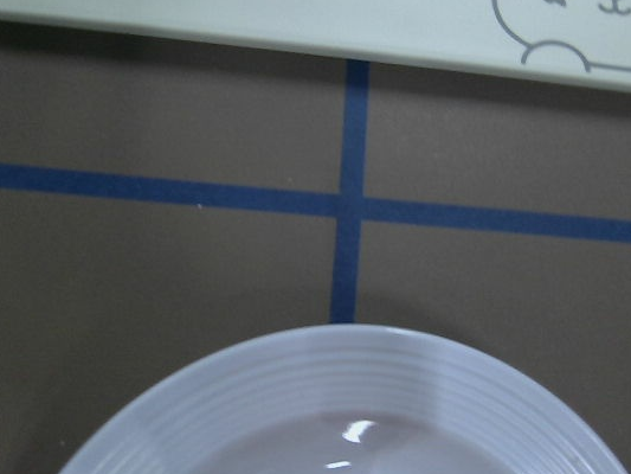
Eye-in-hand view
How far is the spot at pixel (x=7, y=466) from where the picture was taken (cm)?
19.6 centimetres
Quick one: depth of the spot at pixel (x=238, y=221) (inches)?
8.6 inches
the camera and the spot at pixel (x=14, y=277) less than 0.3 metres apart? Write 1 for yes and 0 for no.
1
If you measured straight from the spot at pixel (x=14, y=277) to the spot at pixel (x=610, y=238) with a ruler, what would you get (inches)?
9.4 inches
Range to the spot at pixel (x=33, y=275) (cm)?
20.9 centimetres
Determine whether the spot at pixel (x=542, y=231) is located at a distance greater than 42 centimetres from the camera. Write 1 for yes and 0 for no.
0
